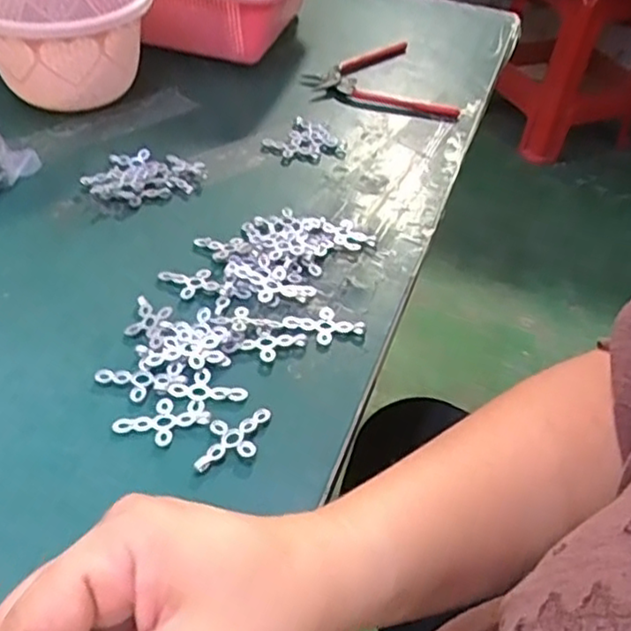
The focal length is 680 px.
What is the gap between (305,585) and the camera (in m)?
0.210

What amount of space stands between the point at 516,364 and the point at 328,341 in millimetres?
1057

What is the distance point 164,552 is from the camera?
7.91 inches

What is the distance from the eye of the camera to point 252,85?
622 mm

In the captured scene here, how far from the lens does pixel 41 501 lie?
1.078ft

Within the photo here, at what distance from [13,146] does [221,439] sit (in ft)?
1.072

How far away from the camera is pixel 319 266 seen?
45.4 centimetres

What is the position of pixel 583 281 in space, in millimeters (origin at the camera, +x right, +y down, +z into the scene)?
(629, -79, 1586)

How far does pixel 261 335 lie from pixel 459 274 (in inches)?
47.47

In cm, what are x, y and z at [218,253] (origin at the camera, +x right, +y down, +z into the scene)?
(-6.5, -4.1, 45.7)

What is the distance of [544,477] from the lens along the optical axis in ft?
0.930

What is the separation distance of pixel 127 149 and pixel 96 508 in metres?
0.308

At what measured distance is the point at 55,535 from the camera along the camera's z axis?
0.318 meters

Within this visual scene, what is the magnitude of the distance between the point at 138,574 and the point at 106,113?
0.476 meters

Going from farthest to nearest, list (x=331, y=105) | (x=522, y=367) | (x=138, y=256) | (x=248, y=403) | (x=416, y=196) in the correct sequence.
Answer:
(x=522, y=367), (x=331, y=105), (x=416, y=196), (x=138, y=256), (x=248, y=403)

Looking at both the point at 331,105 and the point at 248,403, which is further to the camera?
the point at 331,105

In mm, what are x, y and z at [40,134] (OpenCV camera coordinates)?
(-220, -145, 545)

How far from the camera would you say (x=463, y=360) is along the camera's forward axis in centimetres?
137.3

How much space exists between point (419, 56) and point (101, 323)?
18.02 inches

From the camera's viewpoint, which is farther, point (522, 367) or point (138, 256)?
point (522, 367)

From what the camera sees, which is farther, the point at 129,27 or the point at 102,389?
the point at 129,27

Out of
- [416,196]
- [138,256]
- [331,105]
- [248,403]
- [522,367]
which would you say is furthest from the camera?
[522,367]

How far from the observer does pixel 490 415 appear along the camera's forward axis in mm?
306
